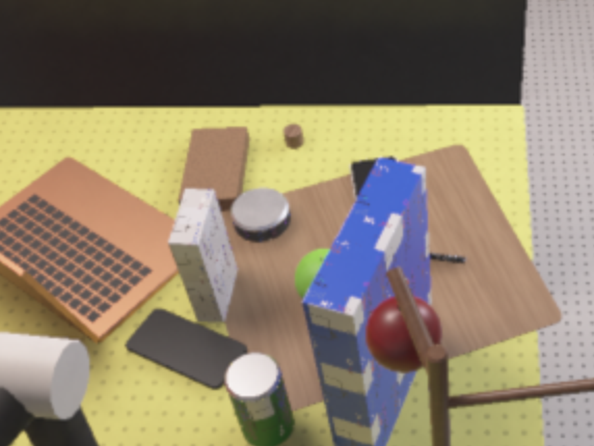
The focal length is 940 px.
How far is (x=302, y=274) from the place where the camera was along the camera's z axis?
4.146 feet

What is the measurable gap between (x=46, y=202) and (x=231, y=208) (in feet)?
0.967

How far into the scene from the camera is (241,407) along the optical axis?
1.101 metres

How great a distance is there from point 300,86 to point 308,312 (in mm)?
932

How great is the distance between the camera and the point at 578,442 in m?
1.987

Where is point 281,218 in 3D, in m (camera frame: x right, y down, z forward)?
(-0.021, -0.006, 1.381)

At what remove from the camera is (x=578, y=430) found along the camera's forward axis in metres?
2.006

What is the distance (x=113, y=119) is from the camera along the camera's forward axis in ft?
5.338

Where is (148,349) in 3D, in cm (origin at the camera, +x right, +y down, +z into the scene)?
(-19.4, 16.9, 129.0)

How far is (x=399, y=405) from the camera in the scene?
116.8 centimetres

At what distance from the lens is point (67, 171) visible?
1.536m

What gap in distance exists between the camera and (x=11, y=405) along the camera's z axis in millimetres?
843
